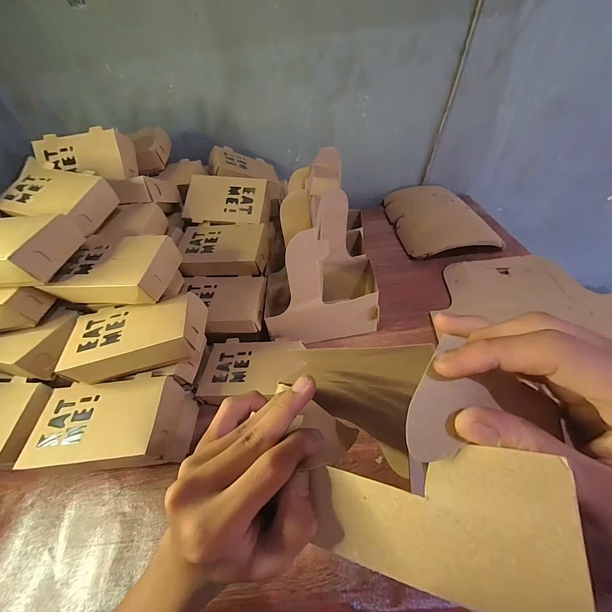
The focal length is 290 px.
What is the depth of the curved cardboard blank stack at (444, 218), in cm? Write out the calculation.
Opposite edges: (383, 201), (504, 246)
Physical size ≈ 31.6 cm
Size in pixels = √((504 - 383)² + (246 - 201)²) = 129 px
Depth = focal length · physical size / size in pixels = 290 · 31.6 / 129 = 71.0 cm
